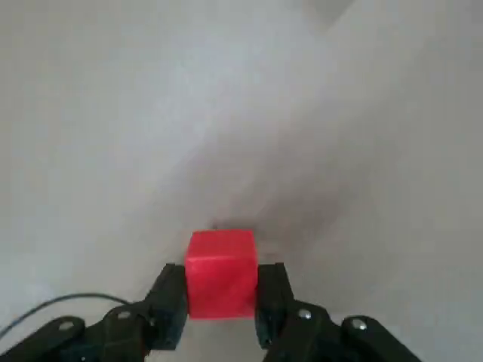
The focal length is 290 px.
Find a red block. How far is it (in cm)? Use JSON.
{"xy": [222, 264], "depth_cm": 12.7}
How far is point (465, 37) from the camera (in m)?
0.188
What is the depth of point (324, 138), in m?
0.195
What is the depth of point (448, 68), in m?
0.190
